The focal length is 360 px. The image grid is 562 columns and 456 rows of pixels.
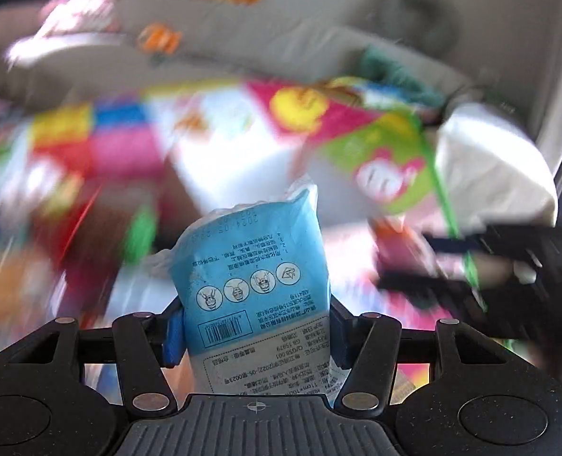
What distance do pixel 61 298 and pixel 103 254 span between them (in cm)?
5.2

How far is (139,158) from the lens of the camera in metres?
0.457

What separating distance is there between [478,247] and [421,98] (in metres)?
0.814

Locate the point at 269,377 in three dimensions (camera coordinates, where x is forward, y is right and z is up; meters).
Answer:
(0.113, -0.003, -0.051)

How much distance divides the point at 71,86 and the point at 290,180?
97.4cm

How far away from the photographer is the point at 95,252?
0.865ft

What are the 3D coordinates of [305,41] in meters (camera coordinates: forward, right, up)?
(1.174, 0.099, 0.680)

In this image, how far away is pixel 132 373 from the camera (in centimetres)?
6.8

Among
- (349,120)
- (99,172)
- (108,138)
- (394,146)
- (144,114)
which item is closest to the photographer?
(99,172)

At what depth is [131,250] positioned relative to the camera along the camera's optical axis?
0.279 m

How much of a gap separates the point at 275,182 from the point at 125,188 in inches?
8.07

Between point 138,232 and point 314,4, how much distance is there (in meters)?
1.417

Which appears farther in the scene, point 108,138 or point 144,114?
point 144,114

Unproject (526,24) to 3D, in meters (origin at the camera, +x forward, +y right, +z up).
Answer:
(0.916, 0.934, 0.733)

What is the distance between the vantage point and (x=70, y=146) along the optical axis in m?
0.423

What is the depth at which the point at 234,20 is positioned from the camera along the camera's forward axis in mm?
1280

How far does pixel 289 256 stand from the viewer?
4.79 inches

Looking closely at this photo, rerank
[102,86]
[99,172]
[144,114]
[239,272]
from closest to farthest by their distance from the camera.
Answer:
1. [239,272]
2. [99,172]
3. [144,114]
4. [102,86]

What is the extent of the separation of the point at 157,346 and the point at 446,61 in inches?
52.07

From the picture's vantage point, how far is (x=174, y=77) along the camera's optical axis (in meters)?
1.143

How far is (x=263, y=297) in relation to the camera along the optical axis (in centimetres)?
11.6

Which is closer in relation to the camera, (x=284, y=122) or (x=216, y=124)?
(x=216, y=124)

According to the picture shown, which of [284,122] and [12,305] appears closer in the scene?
[12,305]
